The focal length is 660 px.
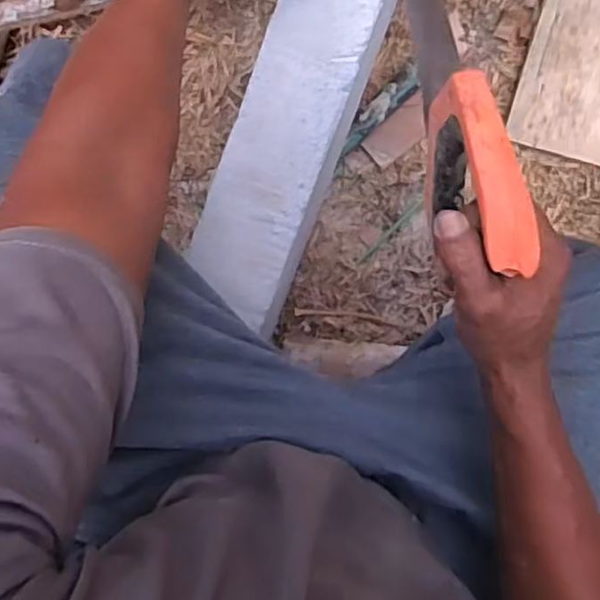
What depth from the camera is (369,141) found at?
885 mm

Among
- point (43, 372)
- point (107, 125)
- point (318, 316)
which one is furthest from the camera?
point (318, 316)

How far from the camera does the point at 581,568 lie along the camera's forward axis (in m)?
0.443

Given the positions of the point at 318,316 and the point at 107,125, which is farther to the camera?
the point at 318,316

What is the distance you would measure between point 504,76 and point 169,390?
659mm

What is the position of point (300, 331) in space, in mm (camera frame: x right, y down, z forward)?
(1, 33, 916)

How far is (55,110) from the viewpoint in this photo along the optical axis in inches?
13.46

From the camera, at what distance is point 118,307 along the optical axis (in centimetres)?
29.0

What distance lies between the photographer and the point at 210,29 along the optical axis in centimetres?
84.9

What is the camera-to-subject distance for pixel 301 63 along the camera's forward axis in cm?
62.1

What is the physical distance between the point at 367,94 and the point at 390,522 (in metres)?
0.589

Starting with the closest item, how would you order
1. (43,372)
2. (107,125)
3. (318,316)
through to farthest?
(43,372)
(107,125)
(318,316)

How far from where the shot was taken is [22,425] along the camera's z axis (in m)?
0.234

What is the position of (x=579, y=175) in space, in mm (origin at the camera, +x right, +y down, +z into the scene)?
(378, -175, 886)

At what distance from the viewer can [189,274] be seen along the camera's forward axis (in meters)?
0.491

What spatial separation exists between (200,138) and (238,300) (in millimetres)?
317

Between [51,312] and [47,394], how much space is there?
3.2 centimetres

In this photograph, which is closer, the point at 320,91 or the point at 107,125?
the point at 107,125

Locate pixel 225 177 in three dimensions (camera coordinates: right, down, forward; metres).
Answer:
(-0.076, -0.129, 0.658)

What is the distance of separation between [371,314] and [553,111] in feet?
1.215

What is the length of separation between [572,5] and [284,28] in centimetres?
45.6

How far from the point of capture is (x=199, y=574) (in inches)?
10.37
